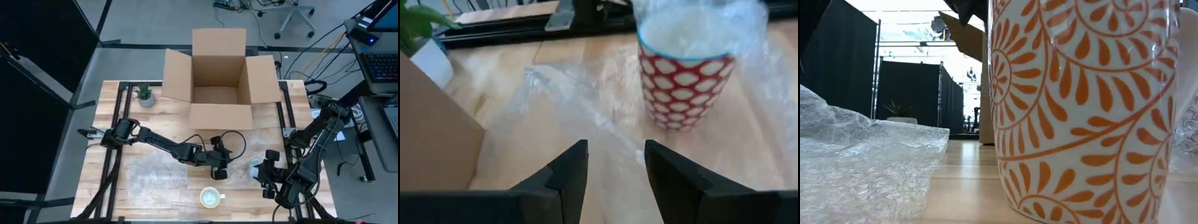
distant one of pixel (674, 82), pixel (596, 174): Pixel (596, 174)
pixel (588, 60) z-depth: 34.1 centimetres
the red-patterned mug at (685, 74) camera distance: 15.9 centimetres
